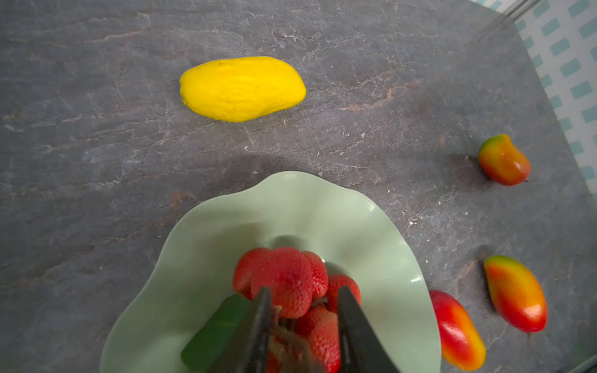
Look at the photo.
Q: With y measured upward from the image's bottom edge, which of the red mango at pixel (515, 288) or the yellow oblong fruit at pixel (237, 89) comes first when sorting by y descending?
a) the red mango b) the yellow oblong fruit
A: b)
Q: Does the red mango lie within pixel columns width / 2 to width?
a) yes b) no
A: a)
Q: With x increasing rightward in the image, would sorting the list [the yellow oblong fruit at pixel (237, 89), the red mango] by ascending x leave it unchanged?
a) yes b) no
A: a)
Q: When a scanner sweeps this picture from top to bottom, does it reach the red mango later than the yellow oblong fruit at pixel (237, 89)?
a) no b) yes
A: b)
